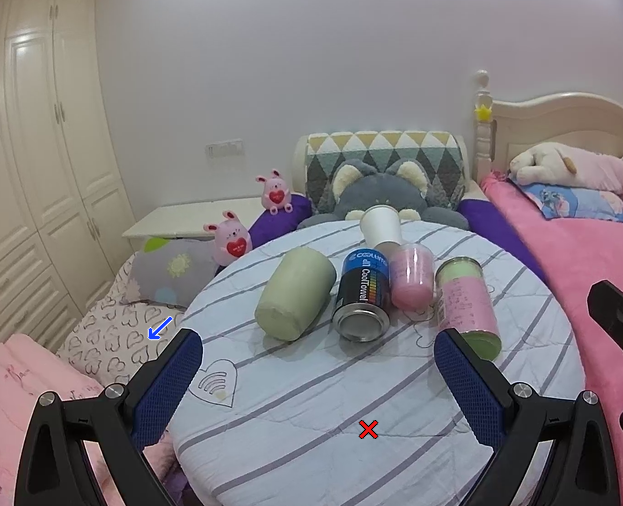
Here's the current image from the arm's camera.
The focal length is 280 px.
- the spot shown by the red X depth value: 21.3 centimetres
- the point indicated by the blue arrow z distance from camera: 90.0 centimetres
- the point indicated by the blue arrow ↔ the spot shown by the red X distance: 96.3 centimetres
